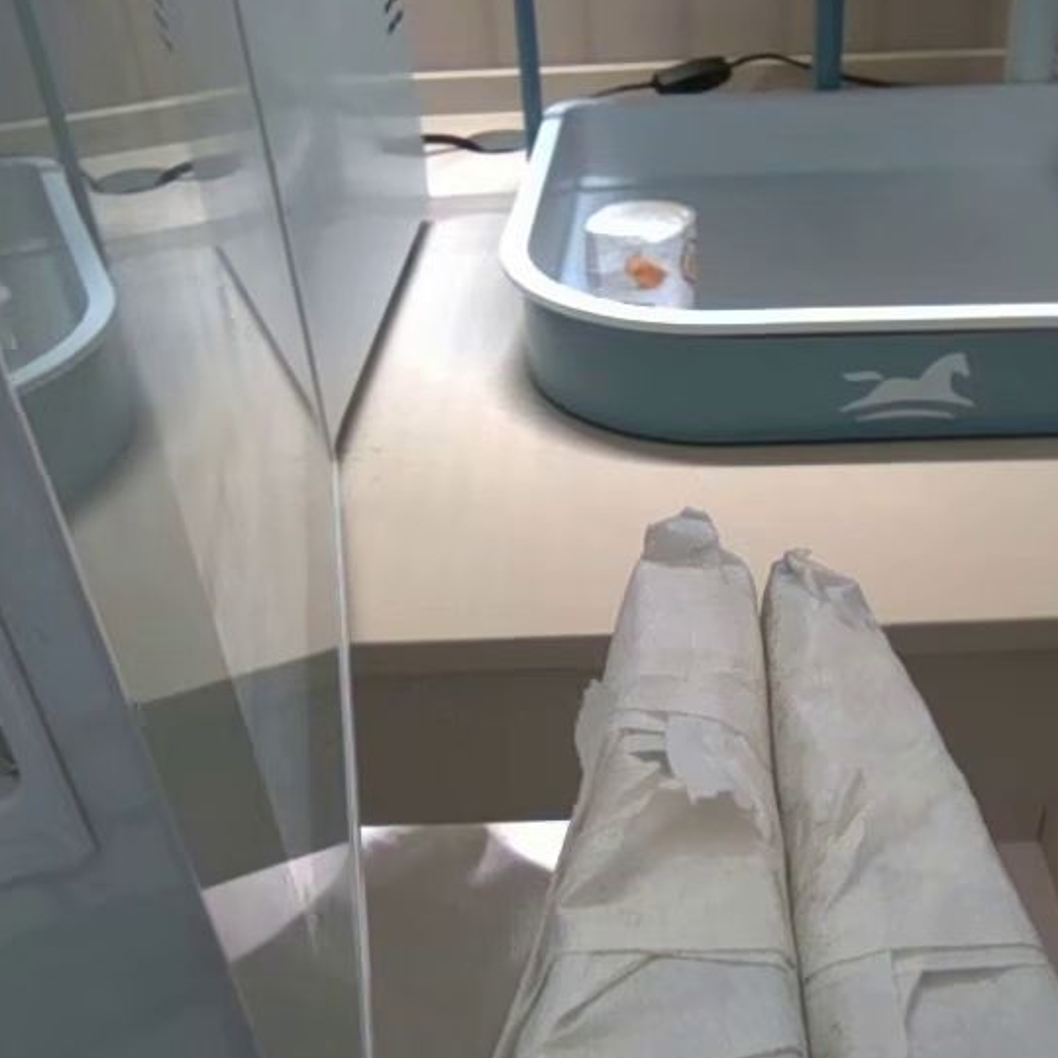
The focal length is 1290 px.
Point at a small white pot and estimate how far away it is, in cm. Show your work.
Pixel: (642, 254)
Endpoints: (581, 254), (693, 254)
Size in pixels = 693 − 581 = 112 px
True size ≈ 5.1 cm
Distance = focal length × true size ÷ size in pixels = 1290 × 5.1 ÷ 112 = 58.7 cm
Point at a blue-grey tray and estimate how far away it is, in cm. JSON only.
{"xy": [896, 373], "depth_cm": 53.6}
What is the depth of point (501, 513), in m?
0.522
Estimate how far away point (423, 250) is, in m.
0.728
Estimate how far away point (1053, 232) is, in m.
0.727
